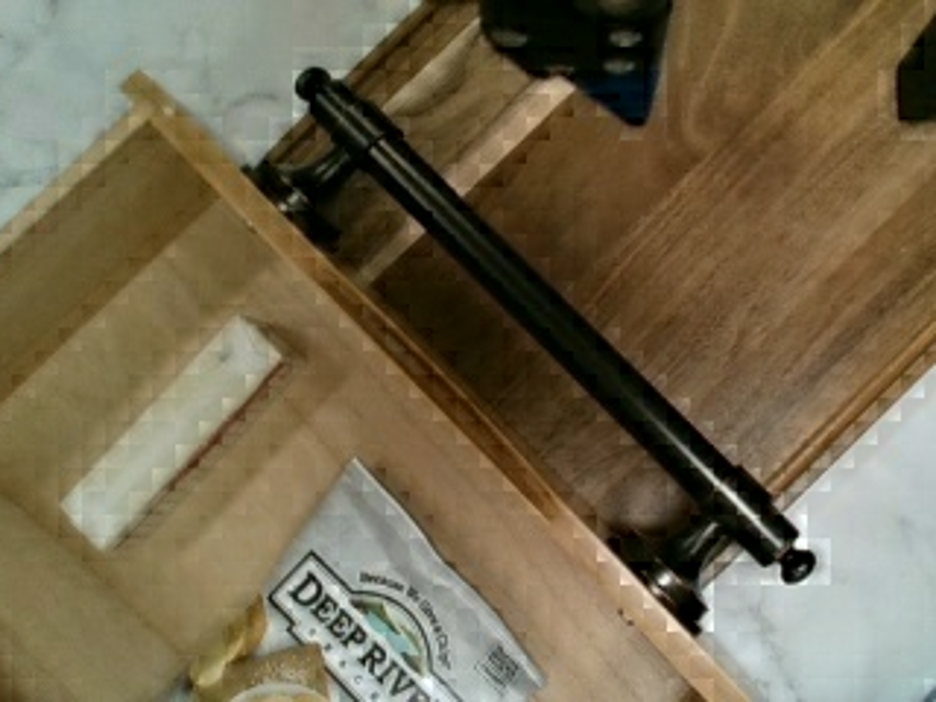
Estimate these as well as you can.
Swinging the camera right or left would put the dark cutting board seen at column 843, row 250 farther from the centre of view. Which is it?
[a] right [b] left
[b]

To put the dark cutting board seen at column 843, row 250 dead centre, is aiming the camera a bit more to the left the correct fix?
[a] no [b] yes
[a]

